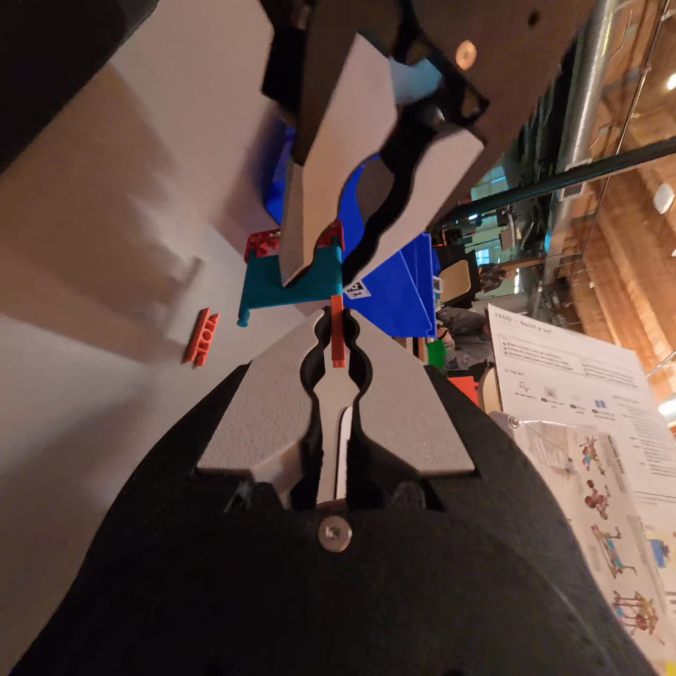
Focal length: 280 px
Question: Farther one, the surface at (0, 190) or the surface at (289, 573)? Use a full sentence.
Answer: Of the two, the surface at (0, 190) and the surface at (289, 573), the farther is the surface at (0, 190).

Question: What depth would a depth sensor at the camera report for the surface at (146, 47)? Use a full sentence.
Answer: Measured from the camera, the surface at (146, 47) is 17.7 cm away.

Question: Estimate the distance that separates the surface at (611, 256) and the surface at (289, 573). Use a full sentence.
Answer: Taking depth into account, the surface at (611, 256) and the surface at (289, 573) are 705.7 cm apart.

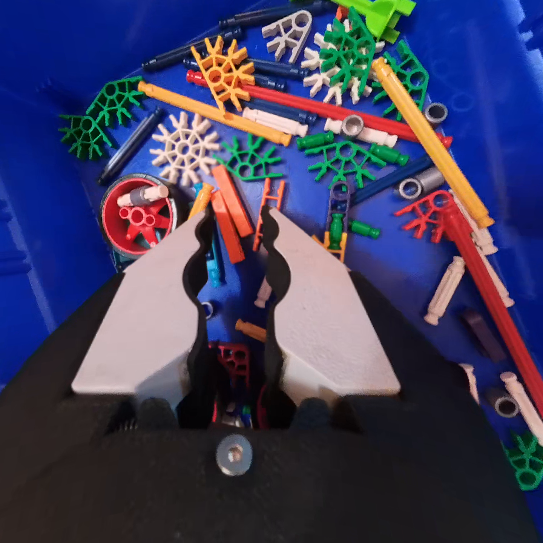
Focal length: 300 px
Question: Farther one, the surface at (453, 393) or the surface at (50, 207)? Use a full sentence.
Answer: Of the two, the surface at (453, 393) and the surface at (50, 207), the farther is the surface at (50, 207).

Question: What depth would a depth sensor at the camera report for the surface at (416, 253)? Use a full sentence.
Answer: Measured from the camera, the surface at (416, 253) is 15.4 cm away.

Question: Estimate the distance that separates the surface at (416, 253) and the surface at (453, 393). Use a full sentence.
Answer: Taking depth into account, the surface at (416, 253) and the surface at (453, 393) are 9.7 cm apart.

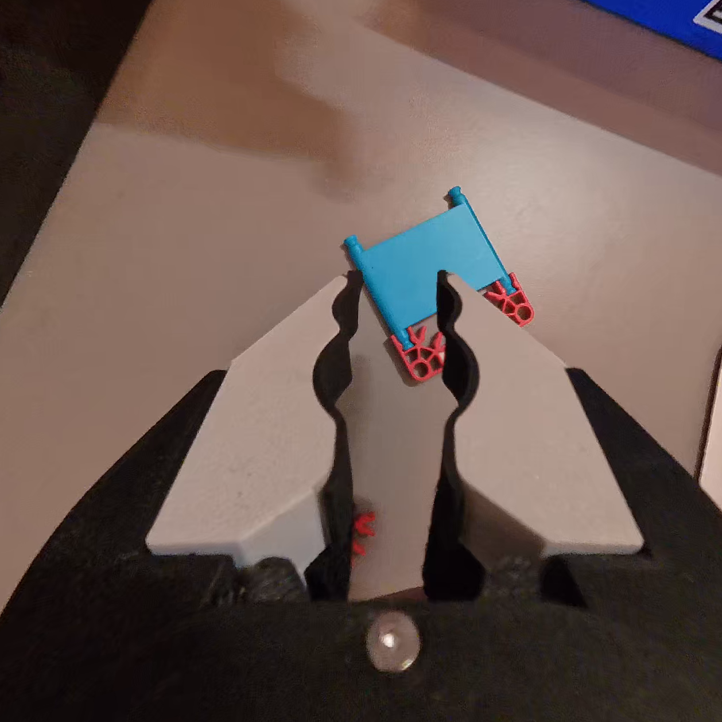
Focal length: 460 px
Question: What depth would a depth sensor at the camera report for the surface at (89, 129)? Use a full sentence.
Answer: Measured from the camera, the surface at (89, 129) is 19.8 cm away.

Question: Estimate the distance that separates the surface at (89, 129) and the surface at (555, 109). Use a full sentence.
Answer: Taking depth into account, the surface at (89, 129) and the surface at (555, 109) are 21.2 cm apart.

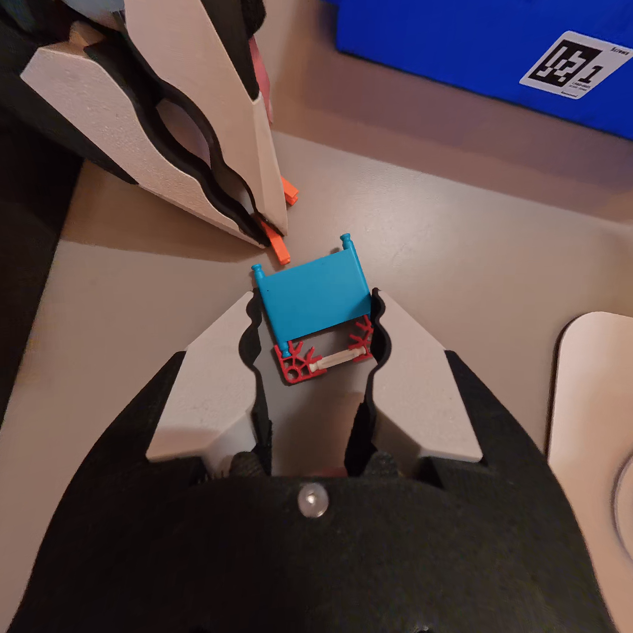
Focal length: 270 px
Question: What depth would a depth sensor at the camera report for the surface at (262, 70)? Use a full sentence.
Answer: Measured from the camera, the surface at (262, 70) is 11.9 cm away.

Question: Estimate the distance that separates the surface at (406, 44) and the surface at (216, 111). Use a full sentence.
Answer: Taking depth into account, the surface at (406, 44) and the surface at (216, 111) are 13.5 cm apart.

